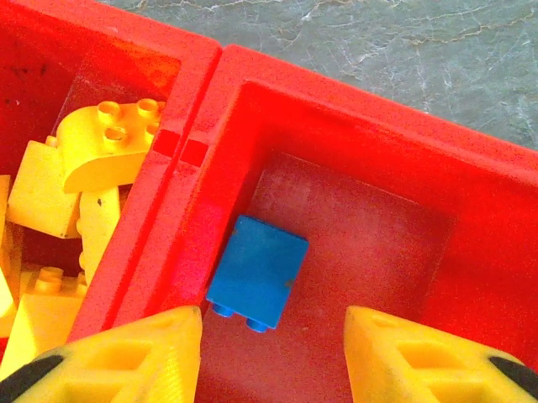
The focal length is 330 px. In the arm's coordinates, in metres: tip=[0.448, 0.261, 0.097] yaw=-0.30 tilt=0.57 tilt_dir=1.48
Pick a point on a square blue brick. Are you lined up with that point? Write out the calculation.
Square blue brick: pixel (258, 272)
Where the gripper would land: (286, 296)
Offset right in the picture ≈ -0.011 m
Offset up in the picture ≈ 0.009 m
Picture right, in the arm's axes = (cos(yaw), sin(yaw)) = (cos(-0.30), sin(-0.30)) = (0.955, -0.296)
Picture up, in the arm's axes = (-sin(yaw), cos(yaw)) = (0.296, 0.955)
Move = offset right · picture right + offset up · picture up = -0.011 · (0.955, -0.296) + 0.009 · (0.296, 0.955) = (-0.008, 0.012) m
Goal = tip + move = (0.448, 0.261) + (-0.008, 0.012) = (0.440, 0.273) m
Length of the move = √((-0.008)² + 0.012²) = 0.014 m
Lined up (within 0.02 m)? 0.014 < 0.02, so yes
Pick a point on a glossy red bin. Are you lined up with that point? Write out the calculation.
Glossy red bin: pixel (378, 126)
Where the gripper would land: (286, 296)
Offset right in the picture ≈ 0.030 m
Offset up in the picture ≈ 0.054 m
Picture right, in the arm's axes = (cos(yaw), sin(yaw)) = (cos(-0.30), sin(-0.30)) = (0.955, -0.296)
Picture up, in the arm's axes = (-sin(yaw), cos(yaw)) = (0.296, 0.955)
Move = offset right · picture right + offset up · picture up = 0.030 · (0.955, -0.296) + 0.054 · (0.296, 0.955) = (0.045, 0.043) m
Goal = tip + move = (0.448, 0.261) + (0.045, 0.043) = (0.493, 0.304) m
Length of the move = √(0.045² + 0.043²) = 0.062 m
Lined up (within 0.02 m)? 0.062 ≥ 0.02, so no
